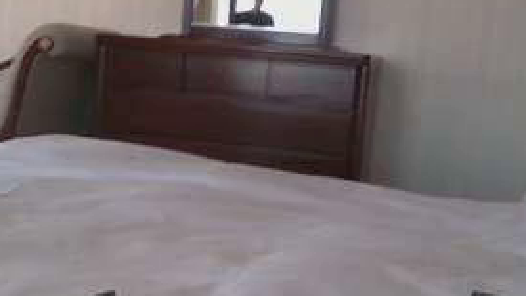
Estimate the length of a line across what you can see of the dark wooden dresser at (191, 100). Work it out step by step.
True size ≈ 112.9 cm
Opposite edges: (97, 93), (366, 115)
Apparent size = sqrt((366 - 97)^2 + (115 - 93)^2) = 270 px
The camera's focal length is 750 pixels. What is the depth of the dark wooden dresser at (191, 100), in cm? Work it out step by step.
Depth = focal length * true size / apparent size = 750 * 112.9 / 270 = 313.6 cm
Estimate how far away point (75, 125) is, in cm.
341.8
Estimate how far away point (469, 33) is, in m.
3.254
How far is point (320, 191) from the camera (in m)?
1.266
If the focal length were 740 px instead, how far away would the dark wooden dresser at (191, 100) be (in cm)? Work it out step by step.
Depth = focal length * true size / apparent size = 740 * 112.9 / 270 = 309.4 cm
